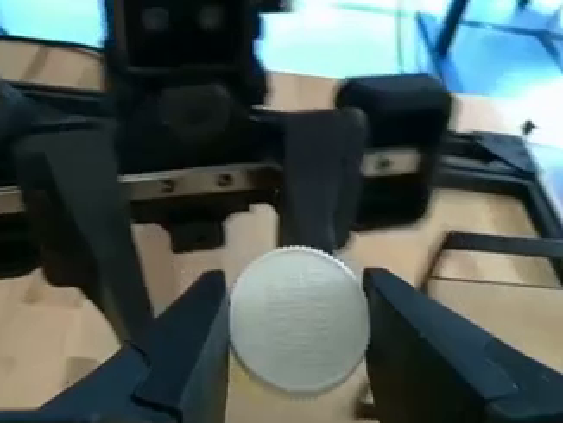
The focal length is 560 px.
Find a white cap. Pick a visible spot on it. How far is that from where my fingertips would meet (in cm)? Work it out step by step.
Where the fingertips would meet: pixel (300, 293), depth ≈ 10.9 cm
White cap: pixel (297, 297), depth ≈ 9.7 cm
Forward = object depth - fingertip depth = 9.7 - 10.9 = -1.2 cm
Right of the fingertips ≈ -0.2 cm
Down from the fingertips ≈ -0.1 cm
Distance = sqrt(forward^2 + right^2 + down^2) = sqrt((-1.2)^2 + (-0.2)^2 + (-0.1)^2) = 1.2 cm
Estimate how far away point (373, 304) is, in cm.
9.4
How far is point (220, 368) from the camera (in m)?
0.086
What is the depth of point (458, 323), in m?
0.080
